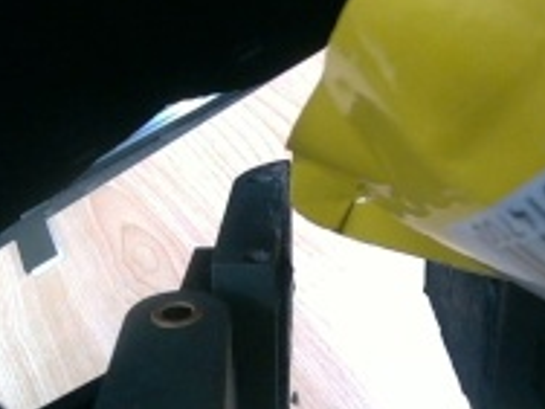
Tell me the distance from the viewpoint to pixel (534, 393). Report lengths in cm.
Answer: 8.0cm.
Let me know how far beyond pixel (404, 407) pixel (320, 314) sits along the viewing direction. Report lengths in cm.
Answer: 4.2cm.
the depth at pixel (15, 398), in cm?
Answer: 31.9cm.
